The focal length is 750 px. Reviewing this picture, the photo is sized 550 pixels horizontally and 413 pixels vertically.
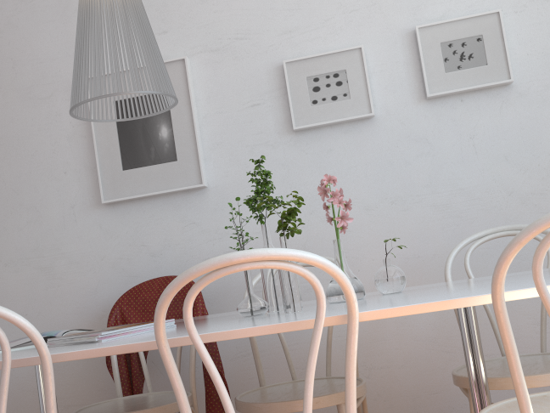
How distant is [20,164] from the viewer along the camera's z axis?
3.11 metres

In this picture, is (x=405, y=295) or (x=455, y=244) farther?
(x=455, y=244)

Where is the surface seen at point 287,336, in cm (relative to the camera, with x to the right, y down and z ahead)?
(5, 50, 290)

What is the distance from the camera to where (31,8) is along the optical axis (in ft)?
10.3

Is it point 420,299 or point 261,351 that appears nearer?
point 420,299

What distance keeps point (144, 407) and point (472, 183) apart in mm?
1434

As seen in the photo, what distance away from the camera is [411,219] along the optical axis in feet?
9.38

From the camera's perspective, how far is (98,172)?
9.85 feet

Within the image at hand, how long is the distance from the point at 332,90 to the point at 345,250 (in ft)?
2.00

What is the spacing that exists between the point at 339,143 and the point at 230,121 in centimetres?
44

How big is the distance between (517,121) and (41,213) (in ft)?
6.27

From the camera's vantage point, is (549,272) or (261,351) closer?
(549,272)

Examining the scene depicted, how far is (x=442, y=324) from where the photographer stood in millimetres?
2815

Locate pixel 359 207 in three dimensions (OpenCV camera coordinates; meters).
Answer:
(0.32, 0.01, 2.89)

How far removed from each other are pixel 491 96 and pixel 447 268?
77 centimetres

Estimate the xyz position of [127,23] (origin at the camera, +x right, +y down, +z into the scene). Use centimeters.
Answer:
(-42, -52, 213)

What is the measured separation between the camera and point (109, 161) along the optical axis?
300 centimetres

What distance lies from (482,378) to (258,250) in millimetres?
810

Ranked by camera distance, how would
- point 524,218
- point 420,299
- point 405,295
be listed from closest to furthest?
point 420,299, point 405,295, point 524,218

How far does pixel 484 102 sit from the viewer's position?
2.85 metres

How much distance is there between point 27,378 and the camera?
304cm

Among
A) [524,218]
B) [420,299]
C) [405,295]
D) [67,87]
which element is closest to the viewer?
[420,299]

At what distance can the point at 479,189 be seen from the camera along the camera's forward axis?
2.83m
